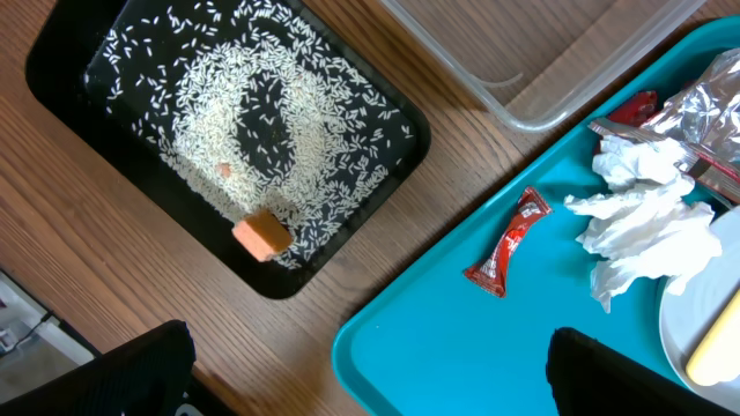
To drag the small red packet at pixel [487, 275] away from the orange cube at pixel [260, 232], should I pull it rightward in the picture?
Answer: Yes
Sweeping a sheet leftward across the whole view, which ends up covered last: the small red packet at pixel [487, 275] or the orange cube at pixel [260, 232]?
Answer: The orange cube
